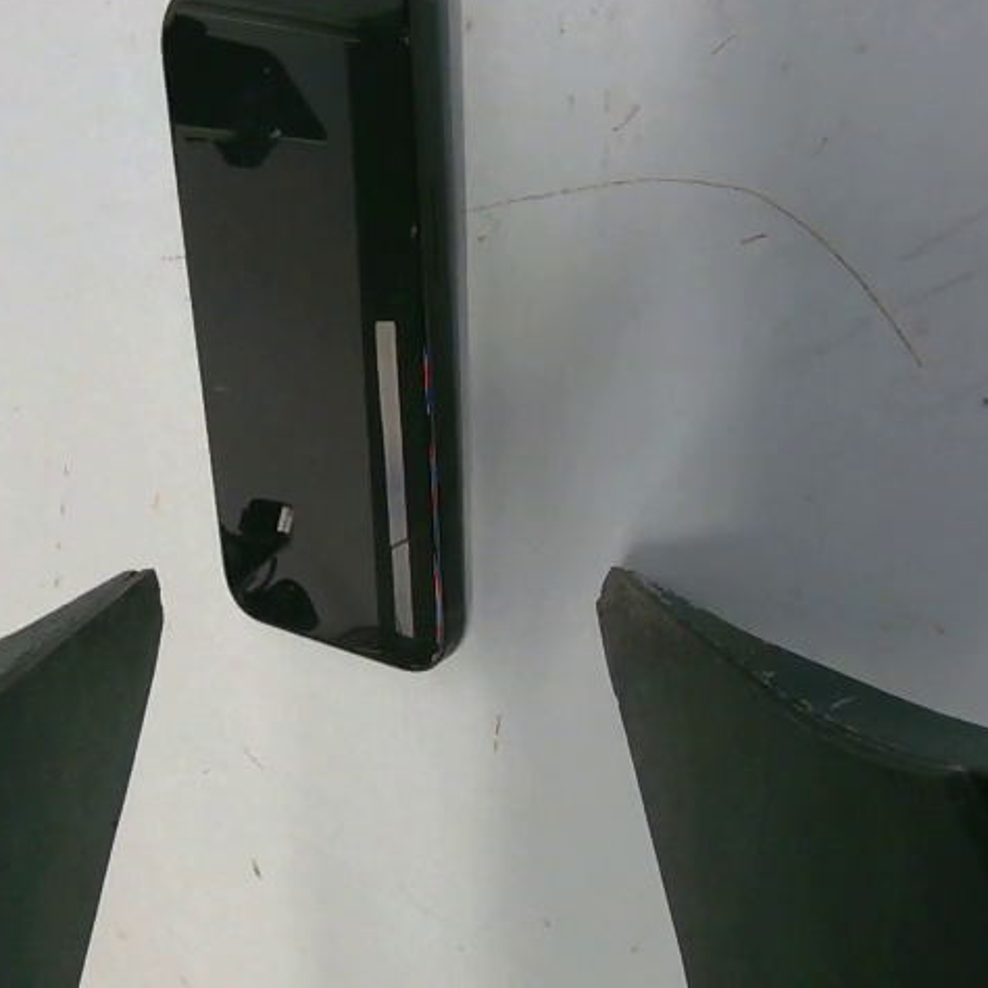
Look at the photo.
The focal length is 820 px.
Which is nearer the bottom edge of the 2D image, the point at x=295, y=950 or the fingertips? the point at x=295, y=950
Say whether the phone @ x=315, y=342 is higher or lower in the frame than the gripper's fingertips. higher
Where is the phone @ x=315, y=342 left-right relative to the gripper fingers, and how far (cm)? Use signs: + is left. +1.4
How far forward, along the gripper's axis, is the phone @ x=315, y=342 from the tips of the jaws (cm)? 5.5
